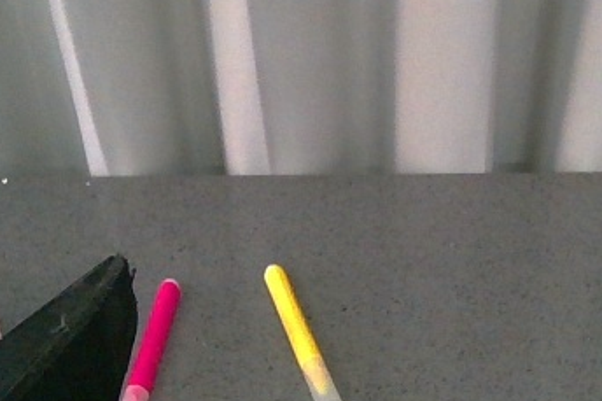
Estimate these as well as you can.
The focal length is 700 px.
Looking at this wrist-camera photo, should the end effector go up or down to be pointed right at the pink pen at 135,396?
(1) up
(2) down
2
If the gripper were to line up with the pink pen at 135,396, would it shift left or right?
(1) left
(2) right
1
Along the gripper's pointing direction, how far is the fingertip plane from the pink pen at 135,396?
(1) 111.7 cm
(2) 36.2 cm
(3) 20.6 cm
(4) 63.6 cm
3
